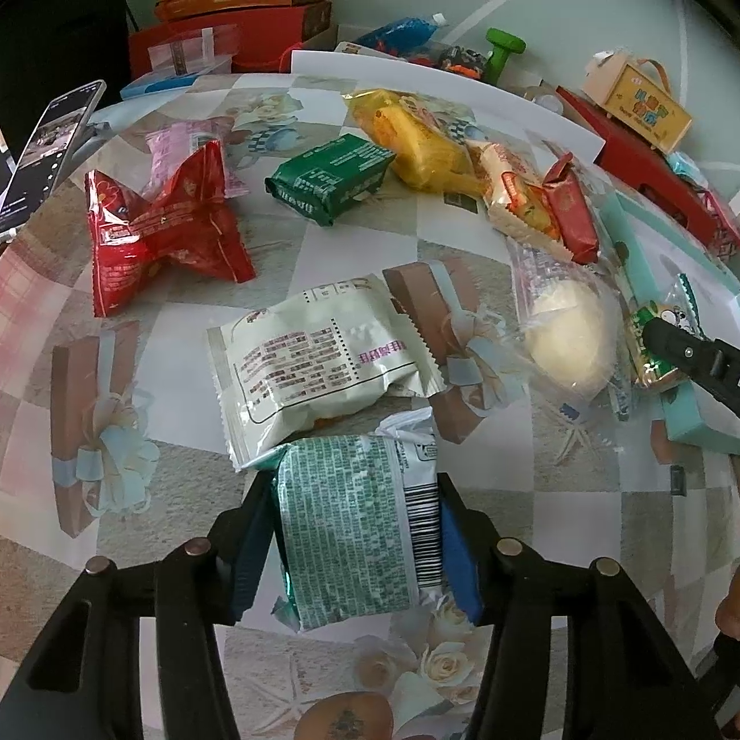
- With a horizontal ruler's zero at the left edge of the photo, which has the larger reading, the white snack packet located at (x=324, y=353) or the pink packet located at (x=175, y=142)?
- the white snack packet
- Suppose this photo were printed on window glass so it reads correctly from indoors. Seen from indoors, is the red packet located at (x=561, y=183) to the right or left of the pink packet located at (x=175, y=142)?
- right
- For a grab at the centre of this view, which way would the grab be too far relative to the red packet located at (x=561, y=183), right or left?
- left
